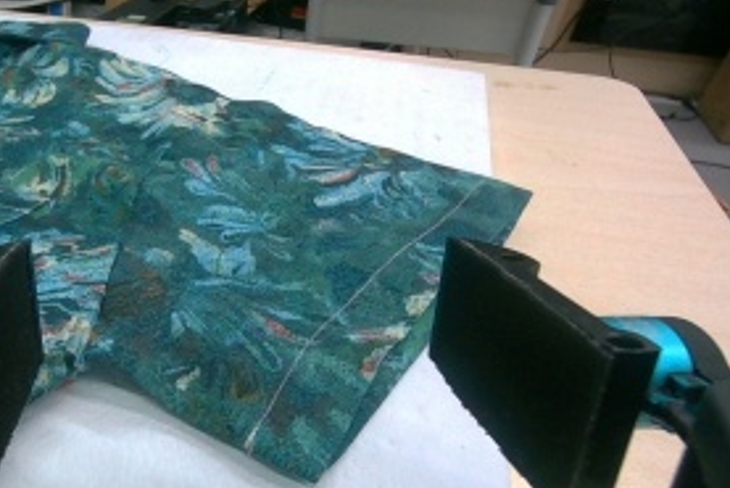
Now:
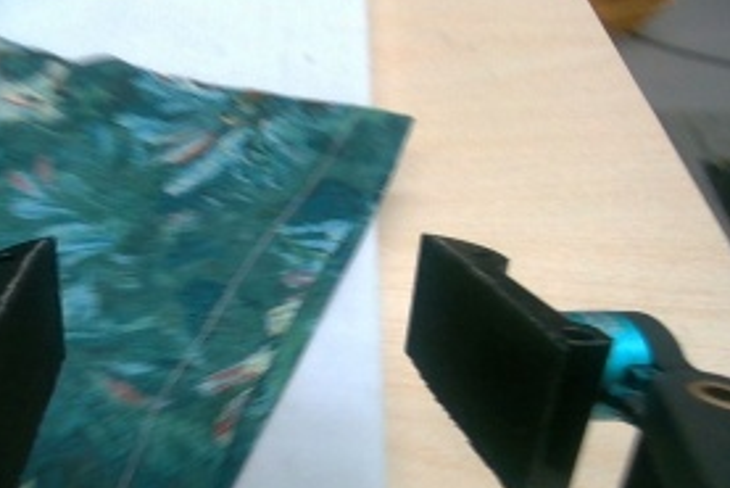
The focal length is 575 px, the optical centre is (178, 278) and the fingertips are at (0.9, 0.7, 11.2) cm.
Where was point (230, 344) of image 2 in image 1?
[370, 314]
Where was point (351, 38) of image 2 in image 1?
[475, 131]
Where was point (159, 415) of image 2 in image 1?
[308, 350]
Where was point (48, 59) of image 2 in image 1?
[213, 94]
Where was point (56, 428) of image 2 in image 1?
[221, 340]
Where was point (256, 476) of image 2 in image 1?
[394, 411]
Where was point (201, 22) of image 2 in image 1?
[343, 97]
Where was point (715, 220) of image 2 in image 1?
out of view
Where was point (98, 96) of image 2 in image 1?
[257, 127]
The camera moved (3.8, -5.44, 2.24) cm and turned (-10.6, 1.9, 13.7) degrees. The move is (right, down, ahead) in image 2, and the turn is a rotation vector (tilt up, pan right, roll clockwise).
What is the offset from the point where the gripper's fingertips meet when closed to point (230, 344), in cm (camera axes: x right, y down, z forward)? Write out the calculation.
Match in image 1: (370, 314)
Lens distortion: small
Corrected for the turn = (370, 314) rotated by (10.6, -1.9, -13.7) degrees = (342, 164)
Parallax in y = 164 - 344 = -180 px
Pixels from centre = 164 - 278 = -114 px
Depth = (focal length · move down - pixels from centre · move ahead) / parallax = (575 · (-5.44) - (-114) · 2.24) / (-180) = (-3128 - (-255.36)) / (-180) = -2872.64 / (-180) = 16.0 cm
Right of the camera = (x - centre x) · depth / focal length = (230 - 178) · 16.0 / 575 = 1.4 cm
Down from the camera = (y - centre y) · depth / focal length = (344 - 278) · 16.0 / 575 = 1.8 cm
Offset = (right, down, depth) - fingertips = (1.4, 1.8, 16.0) - (0.9, 0.7, 11.2) = (0.5, 1.1, 4.8) cm
Between the fingers? no
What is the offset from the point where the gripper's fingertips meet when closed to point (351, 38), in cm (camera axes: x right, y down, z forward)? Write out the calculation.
Match in image 1: (475, 131)
Lens distortion: small
Corrected for the turn = (475, 131) rotated by (10.6, -1.9, -13.7) degrees = (415, -56)
Parallax in y = -56 - 38 = -94 px
Pixels from centre = -56 - 278 = -334 px
Depth = (focal length · move down - pixels from centre · move ahead) / parallax = (575 · (-5.44) - (-334) · 2.24) / (-94) = (-3128 - (-748.16)) / (-94) = -2379.84 / (-94) = 25.3 cm
Right of the camera ≈ 7.7 cm
Down from the camera ≈ -10.7 cm
Offset = (right, down, depth) - fingertips = (7.7, -10.7, 25.3) - (0.9, 0.7, 11.2) = (6.8, -11.4, 14.1) cm
Between the fingers? no
